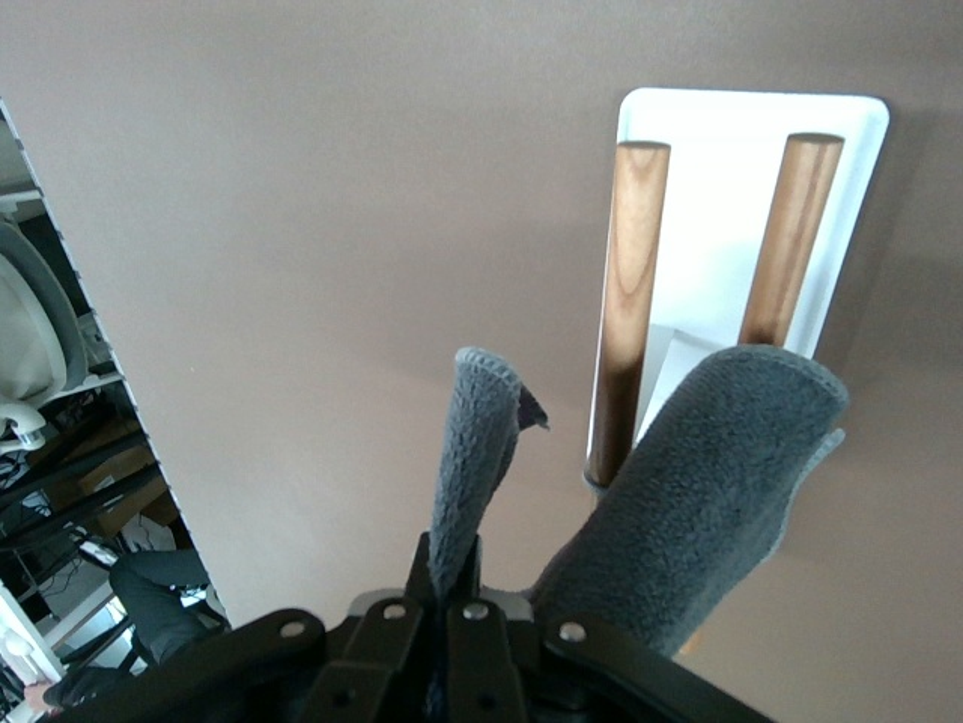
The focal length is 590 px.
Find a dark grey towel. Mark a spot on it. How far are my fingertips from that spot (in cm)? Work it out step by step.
Where the fingertips would meet: at (449, 588), depth ≈ 16.4 cm
Dark grey towel: at (689, 515), depth ≈ 15.5 cm
Ahead = object depth - fingertip depth = 15.5 - 16.4 = -0.9 cm
Right of the fingertips ≈ 6.5 cm
Down from the fingertips ≈ -2.3 cm
Straight-line distance = sqrt(ahead^2 + right^2 + down^2) = sqrt((-0.9)^2 + 6.5^2 + (-2.3)^2) = 7.0 cm
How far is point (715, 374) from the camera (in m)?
0.18
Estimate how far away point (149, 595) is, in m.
2.06
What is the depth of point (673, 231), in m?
0.28
